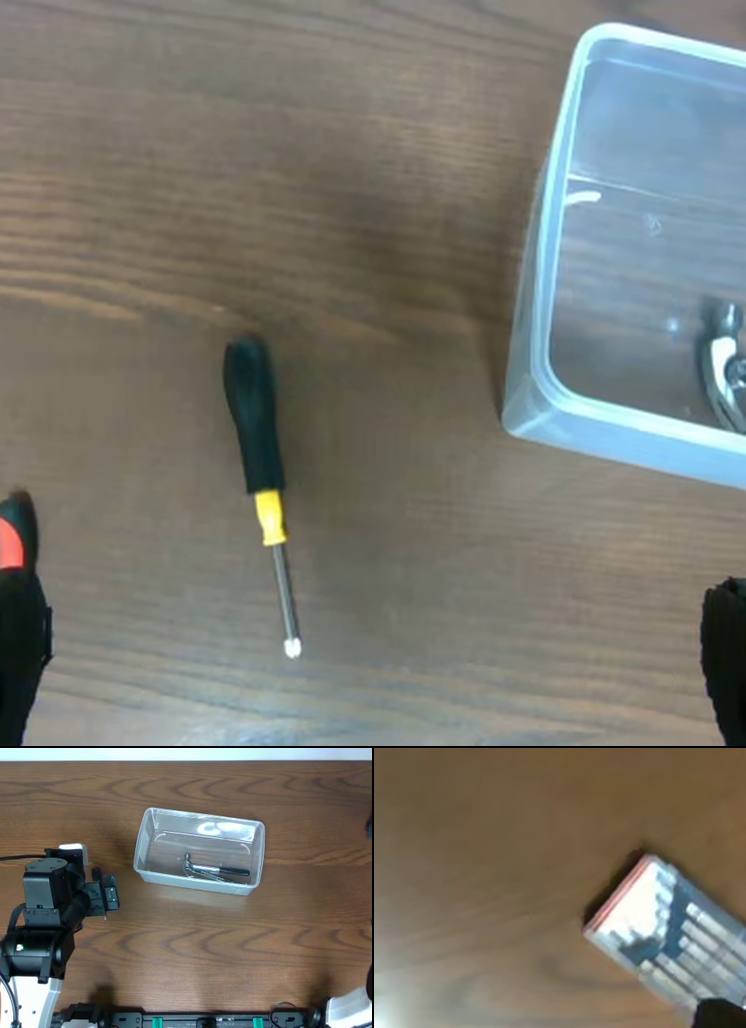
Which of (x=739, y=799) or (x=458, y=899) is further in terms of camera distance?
(x=739, y=799)

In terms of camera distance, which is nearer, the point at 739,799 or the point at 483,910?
the point at 483,910

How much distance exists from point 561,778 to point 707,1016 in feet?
1.112

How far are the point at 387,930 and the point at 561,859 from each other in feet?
0.443

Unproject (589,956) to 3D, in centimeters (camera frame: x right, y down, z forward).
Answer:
(1.8, 4.8, 45.1)

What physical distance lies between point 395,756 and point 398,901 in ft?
0.342

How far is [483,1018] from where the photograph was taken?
0.441 metres

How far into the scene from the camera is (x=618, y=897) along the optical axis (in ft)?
1.463

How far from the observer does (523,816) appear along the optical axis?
1.394 feet

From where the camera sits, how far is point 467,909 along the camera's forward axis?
426mm

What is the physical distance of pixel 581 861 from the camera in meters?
0.439

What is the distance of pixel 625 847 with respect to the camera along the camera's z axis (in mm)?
444

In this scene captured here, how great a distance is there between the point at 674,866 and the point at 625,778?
0.238 ft

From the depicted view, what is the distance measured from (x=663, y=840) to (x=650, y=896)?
41 millimetres

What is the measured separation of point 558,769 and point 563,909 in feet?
0.328

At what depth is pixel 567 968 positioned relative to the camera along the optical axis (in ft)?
1.472

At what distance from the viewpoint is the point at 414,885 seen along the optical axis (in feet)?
1.362

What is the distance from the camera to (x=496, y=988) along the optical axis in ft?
1.442

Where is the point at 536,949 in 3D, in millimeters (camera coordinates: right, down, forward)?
(-19, 44, 441)

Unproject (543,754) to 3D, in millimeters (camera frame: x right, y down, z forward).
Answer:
(-12, -94, 421)
